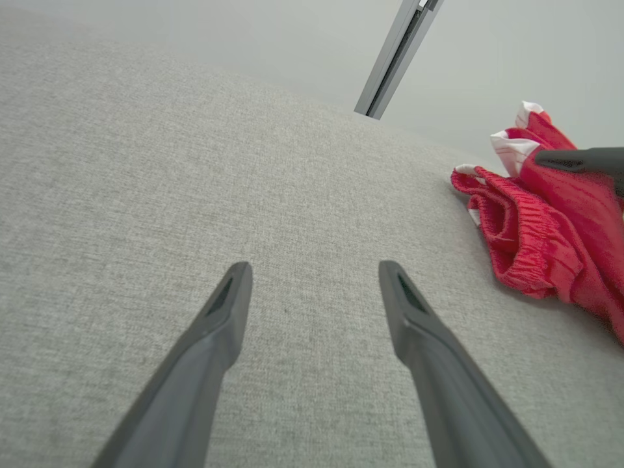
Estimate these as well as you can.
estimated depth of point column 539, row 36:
621 millimetres
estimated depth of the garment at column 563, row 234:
196 millimetres
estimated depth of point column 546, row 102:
705 millimetres
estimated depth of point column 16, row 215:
137 millimetres
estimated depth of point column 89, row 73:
239 millimetres
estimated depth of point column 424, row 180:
287 millimetres
